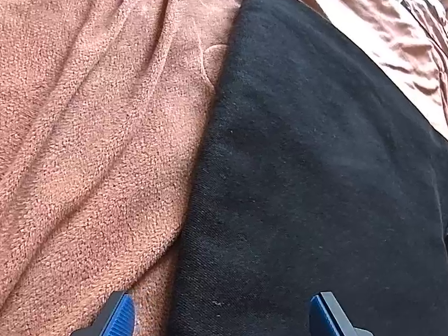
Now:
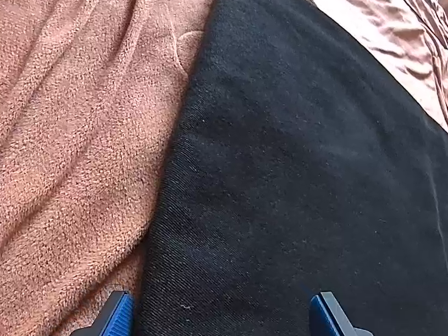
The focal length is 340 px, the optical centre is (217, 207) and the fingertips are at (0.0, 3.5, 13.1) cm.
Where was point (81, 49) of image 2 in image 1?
[115, 58]
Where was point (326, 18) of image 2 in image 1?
[339, 34]
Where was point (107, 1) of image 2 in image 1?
[138, 12]
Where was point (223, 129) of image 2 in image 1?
[248, 140]
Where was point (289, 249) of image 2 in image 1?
[307, 253]
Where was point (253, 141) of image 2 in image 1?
[275, 151]
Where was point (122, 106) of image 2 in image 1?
[154, 114]
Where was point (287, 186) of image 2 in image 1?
[305, 195]
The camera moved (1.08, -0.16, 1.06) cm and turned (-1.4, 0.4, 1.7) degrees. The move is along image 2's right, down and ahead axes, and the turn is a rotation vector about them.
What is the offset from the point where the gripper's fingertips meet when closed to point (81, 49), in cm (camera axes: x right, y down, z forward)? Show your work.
In image 1: (115, 58)
Lens distortion: too large to triangulate
Depth by eye: about 14.0 cm
Right of the camera: about -6.4 cm
Down from the camera: about -7.5 cm
Offset = (right, down, depth) - fingertips = (-6.4, -7.5, 14.0) - (0.0, 3.5, 13.1) = (-6.4, -11.0, 0.9) cm
Would the fingertips close on that exact spot? no
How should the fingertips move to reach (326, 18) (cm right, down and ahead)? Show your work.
In image 1: (339, 34)
Lens distortion: too large to triangulate
Depth by eye: about 24.0 cm
Right of the camera: about 9.1 cm
Down from the camera: about -15.7 cm
Offset = (right, down, depth) - fingertips = (9.1, -15.7, 24.0) - (0.0, 3.5, 13.1) = (9.1, -19.2, 10.9) cm
Would the fingertips close on that exact spot? no
